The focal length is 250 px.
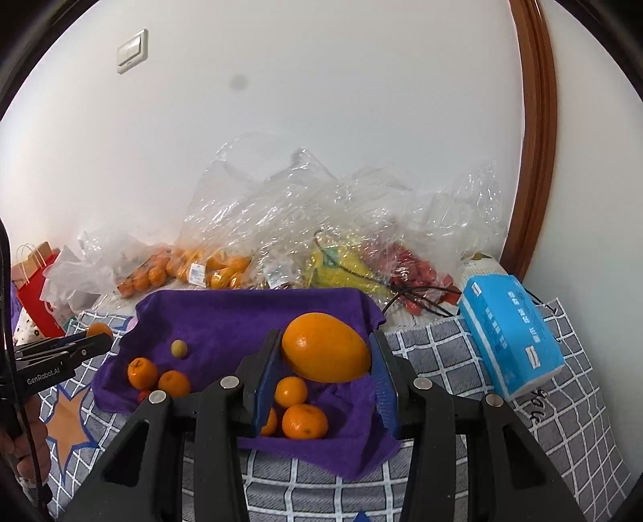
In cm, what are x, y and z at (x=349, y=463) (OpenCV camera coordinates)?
(2.0, 16.3, 16.5)

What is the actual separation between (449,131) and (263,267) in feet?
1.29

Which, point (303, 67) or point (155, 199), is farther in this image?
point (155, 199)

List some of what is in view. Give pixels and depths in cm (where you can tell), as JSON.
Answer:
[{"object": "blue tissue pack", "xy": [512, 335], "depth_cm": 20.2}, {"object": "white wall light switch", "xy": [132, 51]}]

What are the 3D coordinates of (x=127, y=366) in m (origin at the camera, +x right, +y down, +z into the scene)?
(-0.273, 0.128, 0.239)

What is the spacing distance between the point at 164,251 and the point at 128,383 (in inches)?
12.16

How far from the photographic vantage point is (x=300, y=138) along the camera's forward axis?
0.36 m

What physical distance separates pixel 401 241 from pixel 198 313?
1.044 ft

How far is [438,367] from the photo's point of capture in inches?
9.94

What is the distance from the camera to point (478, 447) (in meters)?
0.05

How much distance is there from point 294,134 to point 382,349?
0.38 m

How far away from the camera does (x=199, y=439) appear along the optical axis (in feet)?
0.15

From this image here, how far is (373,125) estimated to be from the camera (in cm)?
34.7

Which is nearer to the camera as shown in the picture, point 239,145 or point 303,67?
point 303,67

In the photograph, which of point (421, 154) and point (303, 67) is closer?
point (303, 67)

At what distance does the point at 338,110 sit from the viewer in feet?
1.10

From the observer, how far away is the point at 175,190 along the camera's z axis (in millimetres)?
405

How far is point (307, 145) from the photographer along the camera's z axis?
0.37m
